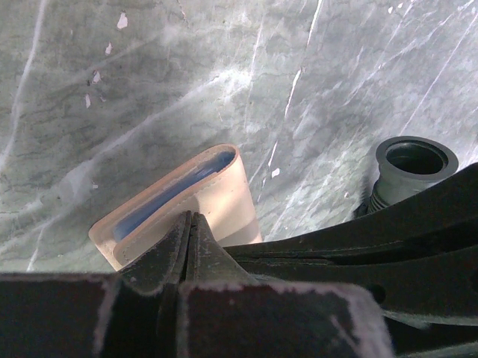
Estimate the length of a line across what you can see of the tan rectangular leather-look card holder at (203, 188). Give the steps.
True size ≈ 7.9 cm
Edge pixels: (91, 228), (249, 191)
Size in the image = sqrt((249 - 91)^2 + (228 - 191)^2) = 162 px
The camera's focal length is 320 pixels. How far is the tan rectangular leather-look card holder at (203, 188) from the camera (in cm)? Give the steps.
Distance = focal length * true size / size in the image = 320 * 7.9 / 162 = 15.6 cm
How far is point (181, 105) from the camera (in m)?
0.140
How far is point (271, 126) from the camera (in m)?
0.181
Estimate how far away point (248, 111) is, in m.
0.165
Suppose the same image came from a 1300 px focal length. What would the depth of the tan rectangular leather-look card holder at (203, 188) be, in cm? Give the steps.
Distance = focal length * true size / size in the image = 1300 * 7.9 / 162 = 63.4 cm
